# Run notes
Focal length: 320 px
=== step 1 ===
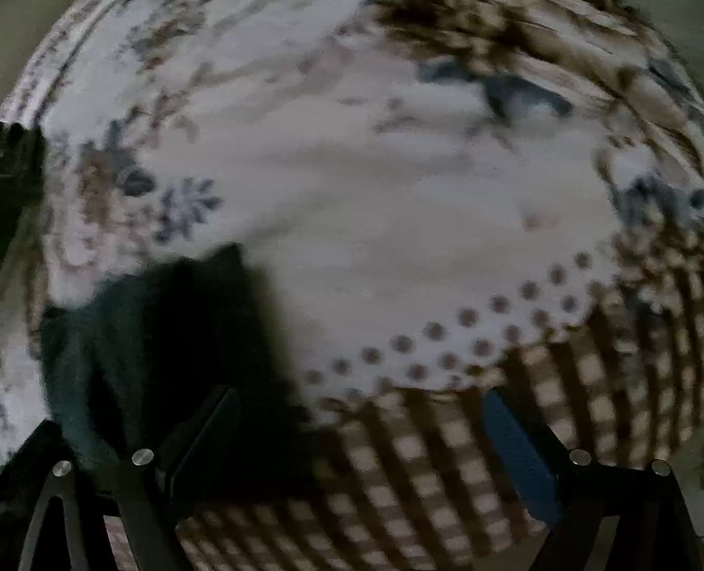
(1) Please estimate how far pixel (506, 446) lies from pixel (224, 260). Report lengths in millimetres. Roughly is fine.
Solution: 209
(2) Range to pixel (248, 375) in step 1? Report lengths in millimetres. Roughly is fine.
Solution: 211
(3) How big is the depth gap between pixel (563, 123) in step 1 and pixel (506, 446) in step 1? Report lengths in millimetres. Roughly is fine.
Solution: 70
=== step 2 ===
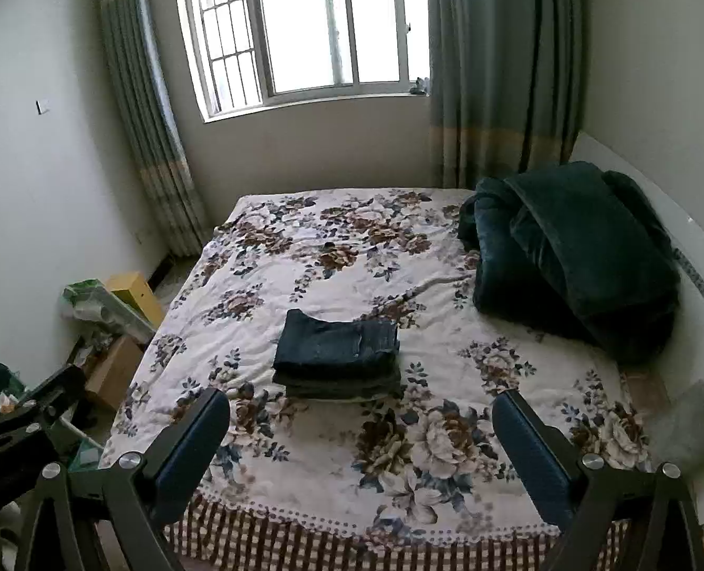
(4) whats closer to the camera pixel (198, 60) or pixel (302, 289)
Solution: pixel (302, 289)
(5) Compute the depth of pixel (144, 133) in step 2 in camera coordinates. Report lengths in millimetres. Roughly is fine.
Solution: 1604
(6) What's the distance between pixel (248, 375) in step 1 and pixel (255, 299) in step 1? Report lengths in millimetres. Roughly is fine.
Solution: 53
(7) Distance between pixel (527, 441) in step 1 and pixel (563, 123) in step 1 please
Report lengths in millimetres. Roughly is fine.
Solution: 197
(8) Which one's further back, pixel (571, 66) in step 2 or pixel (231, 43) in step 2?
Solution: pixel (231, 43) in step 2
